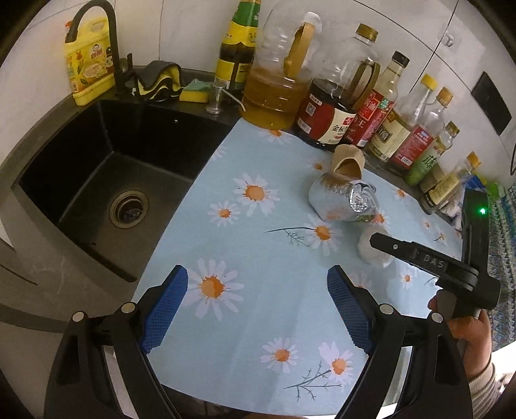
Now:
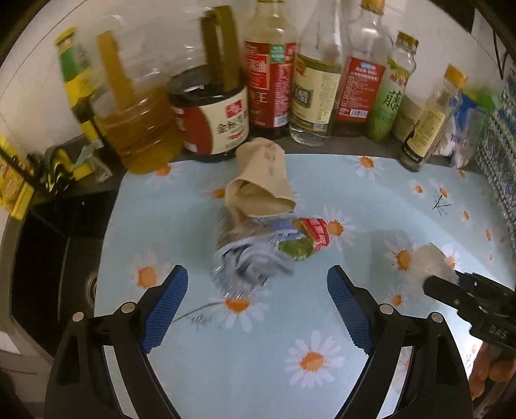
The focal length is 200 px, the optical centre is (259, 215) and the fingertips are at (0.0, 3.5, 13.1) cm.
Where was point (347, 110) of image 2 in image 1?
[400, 156]
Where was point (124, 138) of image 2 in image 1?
[262, 92]
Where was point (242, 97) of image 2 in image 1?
[353, 117]
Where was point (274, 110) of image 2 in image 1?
[363, 134]
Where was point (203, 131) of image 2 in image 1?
[324, 123]
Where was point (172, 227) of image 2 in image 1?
[280, 170]
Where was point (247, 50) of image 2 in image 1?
[369, 93]
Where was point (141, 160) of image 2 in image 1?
[258, 116]
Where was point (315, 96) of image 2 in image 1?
[391, 138]
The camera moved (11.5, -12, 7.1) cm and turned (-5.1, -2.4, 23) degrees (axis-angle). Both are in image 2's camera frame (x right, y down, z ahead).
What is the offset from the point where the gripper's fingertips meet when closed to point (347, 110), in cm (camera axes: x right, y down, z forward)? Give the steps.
Same point in image 1: (400, 156)
Lens distortion: too large to triangulate
Depth ≈ 24.5 cm
Right of the camera ≈ 13.1 cm
Down from the camera ≈ -15.5 cm
From the fingertips = (right, down, depth) - fingertips = (13.1, -15.5, 24.5) - (0.0, 3.5, 13.1) = (13.1, -19.0, 11.4) cm
Between the fingers? no
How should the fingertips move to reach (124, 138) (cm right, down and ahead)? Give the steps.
Same point in image 1: (262, 92)
Lens distortion: too large to triangulate
Depth ≈ 20.7 cm
Right of the camera ≈ -18.0 cm
Down from the camera ≈ -10.2 cm
From the fingertips = (right, down, depth) - fingertips = (-18.0, -10.2, 20.7) - (0.0, 3.5, 13.1) = (-18.0, -13.7, 7.6) cm
Between the fingers? no
